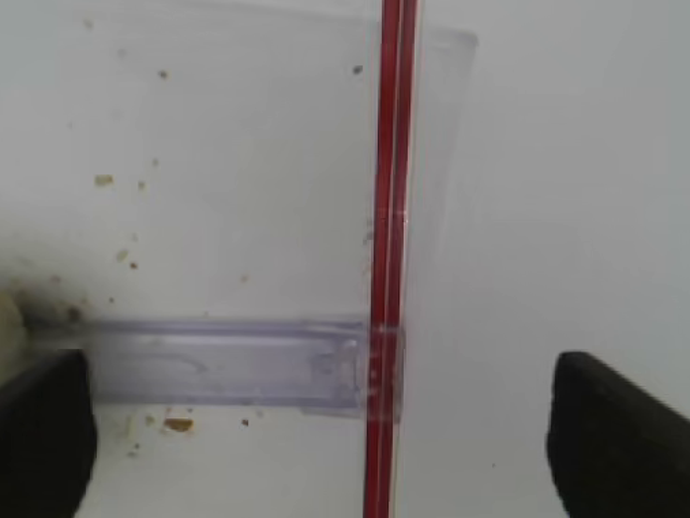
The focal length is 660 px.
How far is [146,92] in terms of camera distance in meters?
0.210

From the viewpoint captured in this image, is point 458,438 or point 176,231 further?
point 458,438

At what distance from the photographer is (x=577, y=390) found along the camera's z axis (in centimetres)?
11.0

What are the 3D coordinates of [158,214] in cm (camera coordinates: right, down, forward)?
(-6.4, -1.5, 22.6)

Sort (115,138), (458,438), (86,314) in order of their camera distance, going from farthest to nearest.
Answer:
(458,438), (86,314), (115,138)

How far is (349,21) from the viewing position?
202 millimetres

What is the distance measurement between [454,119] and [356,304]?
7.3 centimetres

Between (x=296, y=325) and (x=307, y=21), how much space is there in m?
0.106

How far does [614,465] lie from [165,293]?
0.567ft

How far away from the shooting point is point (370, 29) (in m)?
0.203

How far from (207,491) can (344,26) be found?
186 millimetres

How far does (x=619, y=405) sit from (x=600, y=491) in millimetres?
15

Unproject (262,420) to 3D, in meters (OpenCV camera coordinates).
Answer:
(-0.032, 0.062, 0.258)

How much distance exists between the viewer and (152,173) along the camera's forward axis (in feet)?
0.724

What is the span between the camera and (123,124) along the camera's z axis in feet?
0.703

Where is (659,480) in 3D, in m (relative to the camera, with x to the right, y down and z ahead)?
(0.040, 0.028, 0.088)

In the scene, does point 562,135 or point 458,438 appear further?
point 458,438

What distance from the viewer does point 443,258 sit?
23.3cm

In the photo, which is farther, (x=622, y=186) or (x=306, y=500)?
(x=306, y=500)

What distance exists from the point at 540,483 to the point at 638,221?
11.0 centimetres

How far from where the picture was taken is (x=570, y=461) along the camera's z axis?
0.114 meters

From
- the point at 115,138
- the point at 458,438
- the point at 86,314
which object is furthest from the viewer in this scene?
the point at 458,438

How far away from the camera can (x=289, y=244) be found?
0.756ft
